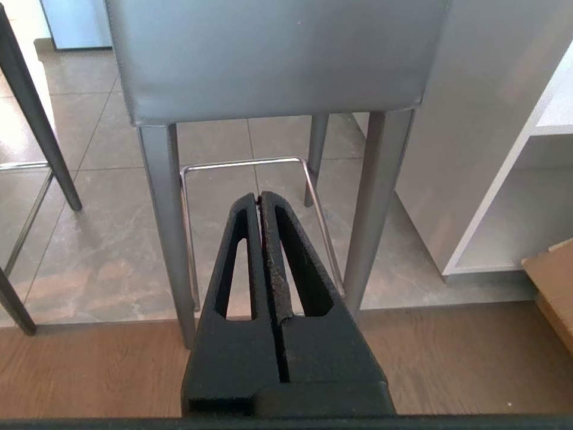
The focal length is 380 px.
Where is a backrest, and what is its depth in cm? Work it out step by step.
Position in the image: (223, 58)
Edge pixels: (117, 62), (432, 62)
Size in the image = 432 − 117 = 315 px
Physical size ≈ 37.1 cm
Depth = focal length × physical size ÷ size in the image = 380 × 37.1 ÷ 315 = 44.8 cm
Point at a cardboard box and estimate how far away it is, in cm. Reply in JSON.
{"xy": [568, 272], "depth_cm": 73.0}
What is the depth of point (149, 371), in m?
0.801
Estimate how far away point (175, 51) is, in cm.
42.6
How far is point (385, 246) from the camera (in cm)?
103.0
